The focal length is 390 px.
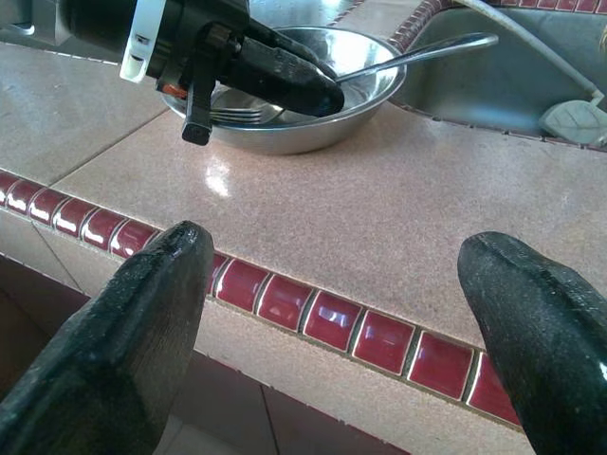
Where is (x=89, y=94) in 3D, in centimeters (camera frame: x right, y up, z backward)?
(-16.4, 9.7, -28.9)

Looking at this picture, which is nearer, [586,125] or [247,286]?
[247,286]

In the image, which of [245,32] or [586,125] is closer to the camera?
[245,32]

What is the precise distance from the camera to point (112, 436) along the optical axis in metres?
0.056

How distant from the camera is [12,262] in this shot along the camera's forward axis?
25.6cm

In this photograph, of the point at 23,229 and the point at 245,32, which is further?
the point at 23,229

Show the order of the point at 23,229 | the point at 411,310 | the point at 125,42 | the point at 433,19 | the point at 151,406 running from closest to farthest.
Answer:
the point at 151,406
the point at 411,310
the point at 125,42
the point at 23,229
the point at 433,19

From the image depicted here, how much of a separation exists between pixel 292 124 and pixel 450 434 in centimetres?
14.5

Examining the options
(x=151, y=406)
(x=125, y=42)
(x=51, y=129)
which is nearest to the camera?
(x=151, y=406)

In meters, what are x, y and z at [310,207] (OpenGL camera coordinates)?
(0.003, 0.007, -0.184)

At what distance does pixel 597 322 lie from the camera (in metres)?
0.060

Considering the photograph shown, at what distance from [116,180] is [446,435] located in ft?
0.638

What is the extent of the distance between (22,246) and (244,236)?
15.0 centimetres

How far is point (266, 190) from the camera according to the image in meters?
0.194

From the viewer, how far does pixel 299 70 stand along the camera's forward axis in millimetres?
197

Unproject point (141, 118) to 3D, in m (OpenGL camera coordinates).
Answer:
(-0.109, 0.069, -0.256)

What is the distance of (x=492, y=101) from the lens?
20.12 inches

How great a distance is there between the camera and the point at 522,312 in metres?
0.074

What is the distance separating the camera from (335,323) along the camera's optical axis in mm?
139

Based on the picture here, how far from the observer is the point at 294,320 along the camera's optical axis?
0.142m

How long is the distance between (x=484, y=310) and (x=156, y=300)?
72 mm

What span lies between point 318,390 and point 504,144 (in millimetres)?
166

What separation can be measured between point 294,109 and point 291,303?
11.0cm
